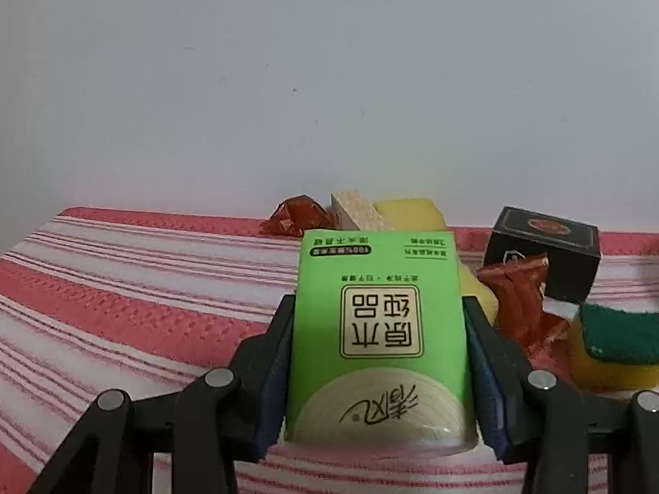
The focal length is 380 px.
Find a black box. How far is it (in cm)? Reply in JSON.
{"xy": [544, 255], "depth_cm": 25.8}
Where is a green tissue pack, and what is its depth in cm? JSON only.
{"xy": [378, 332], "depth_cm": 9.5}
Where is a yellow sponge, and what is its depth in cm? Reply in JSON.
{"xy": [407, 214], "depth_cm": 33.8}
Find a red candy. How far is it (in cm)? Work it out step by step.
Pixel: (296, 217)
Endpoints: (261, 227), (324, 209)
Size in pixels = √((324 - 261)² + (227 - 209)²) = 66 px
Real size ≈ 6.4 cm
Distance = focal length × real size / size in pixels = 380 × 6.4 / 66 = 36.8 cm
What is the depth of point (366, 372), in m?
0.089
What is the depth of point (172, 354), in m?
0.209
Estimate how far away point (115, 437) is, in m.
0.054
